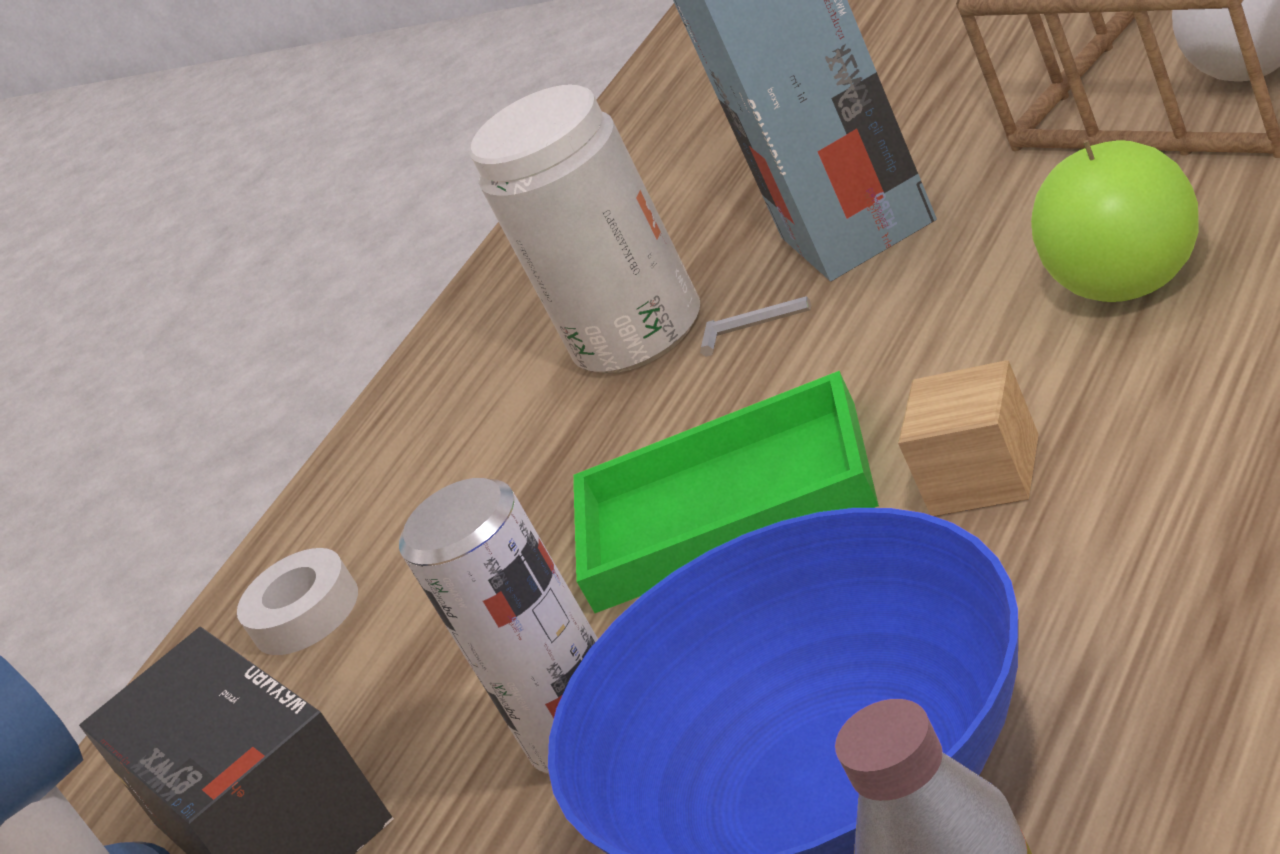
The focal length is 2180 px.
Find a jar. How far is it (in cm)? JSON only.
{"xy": [585, 229], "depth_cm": 115.7}
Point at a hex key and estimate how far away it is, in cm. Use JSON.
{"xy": [750, 321], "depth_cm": 119.0}
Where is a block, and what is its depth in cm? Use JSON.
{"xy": [969, 439], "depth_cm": 95.7}
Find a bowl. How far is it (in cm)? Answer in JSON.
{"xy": [778, 680], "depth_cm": 92.2}
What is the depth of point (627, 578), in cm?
103.1
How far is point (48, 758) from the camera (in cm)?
89.7
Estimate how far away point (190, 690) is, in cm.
100.0
